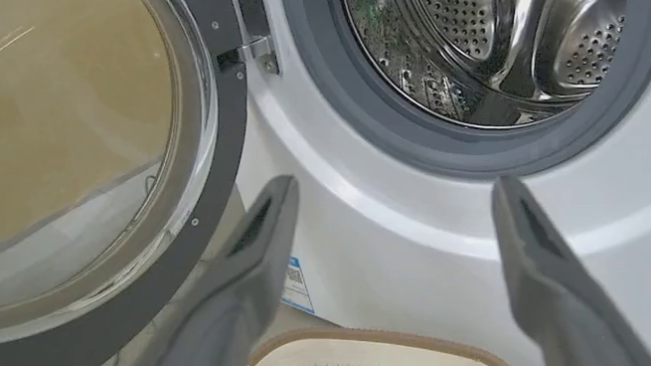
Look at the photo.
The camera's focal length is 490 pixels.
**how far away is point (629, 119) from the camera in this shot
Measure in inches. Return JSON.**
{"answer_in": 13.4}

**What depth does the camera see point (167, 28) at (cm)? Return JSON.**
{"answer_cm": 46.1}

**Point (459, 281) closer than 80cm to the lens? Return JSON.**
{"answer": true}

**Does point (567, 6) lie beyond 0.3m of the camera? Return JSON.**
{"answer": true}

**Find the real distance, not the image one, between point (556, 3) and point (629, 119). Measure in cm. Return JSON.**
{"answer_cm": 38.9}

